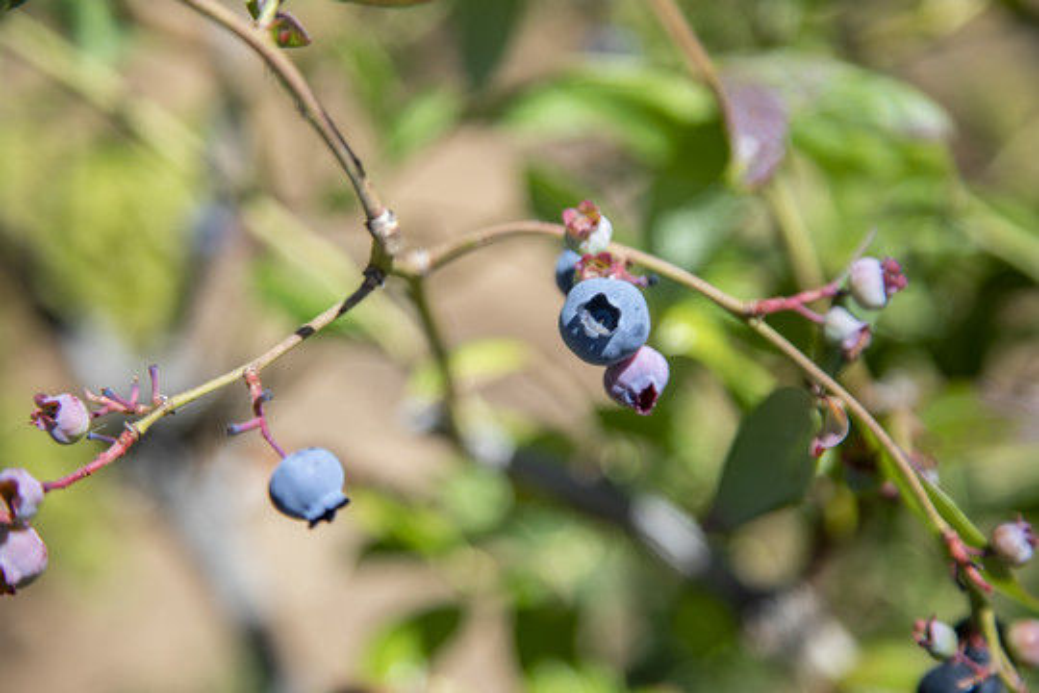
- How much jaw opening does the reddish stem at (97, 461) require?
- 0.2 cm.
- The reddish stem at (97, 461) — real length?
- 1.6 cm.
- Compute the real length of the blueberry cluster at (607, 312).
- 3.4 cm.
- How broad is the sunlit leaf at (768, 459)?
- 1.5 cm.
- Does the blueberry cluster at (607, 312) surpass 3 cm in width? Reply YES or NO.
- NO.
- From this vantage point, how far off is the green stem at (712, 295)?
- 25.6 cm.
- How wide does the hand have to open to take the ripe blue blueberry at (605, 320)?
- 1.3 cm.
